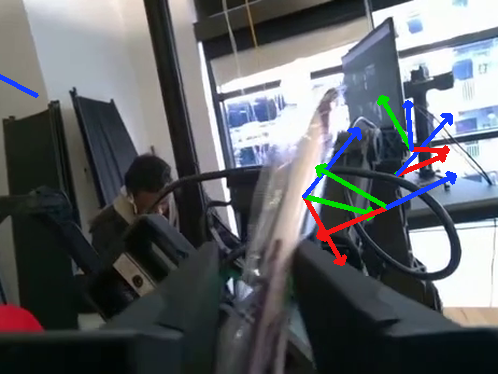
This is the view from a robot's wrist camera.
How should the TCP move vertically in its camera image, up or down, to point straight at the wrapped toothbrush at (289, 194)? up
